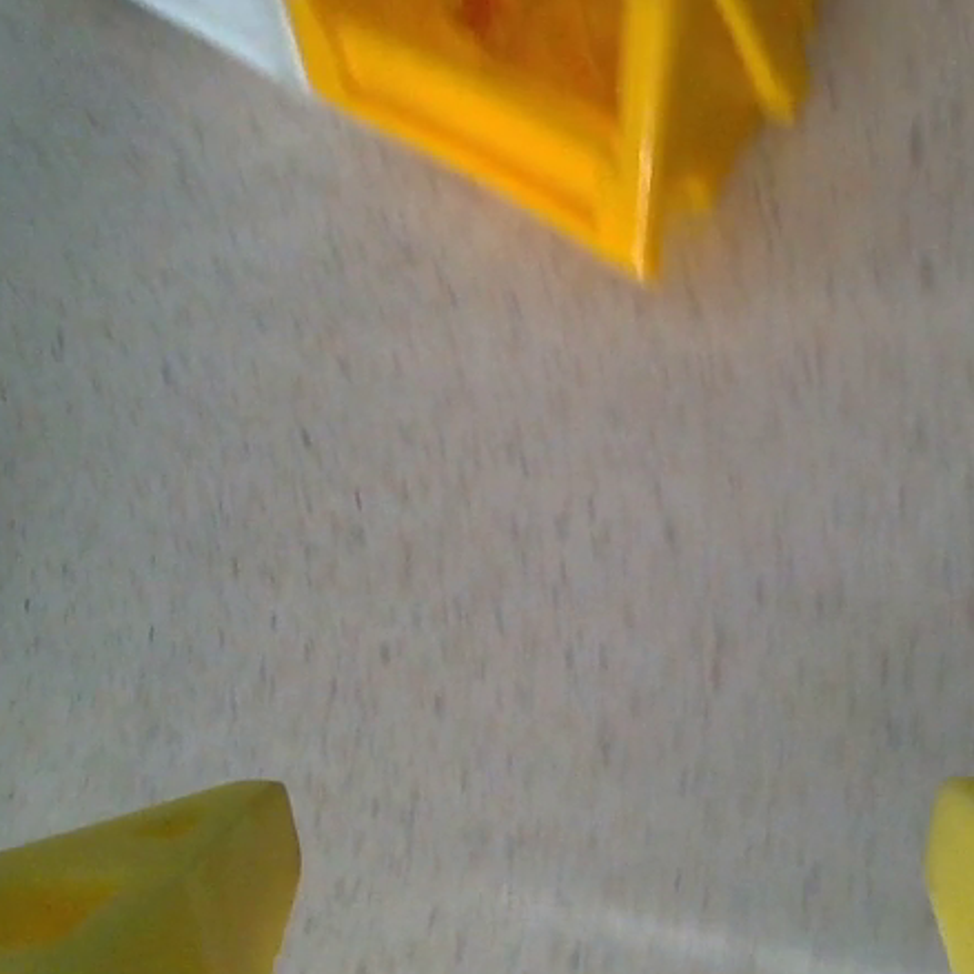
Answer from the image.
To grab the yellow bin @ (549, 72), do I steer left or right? left
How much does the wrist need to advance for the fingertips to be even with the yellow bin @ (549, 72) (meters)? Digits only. 0.169
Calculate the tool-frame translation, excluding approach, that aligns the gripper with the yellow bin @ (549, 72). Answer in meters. left by 0.014, up by 0.073
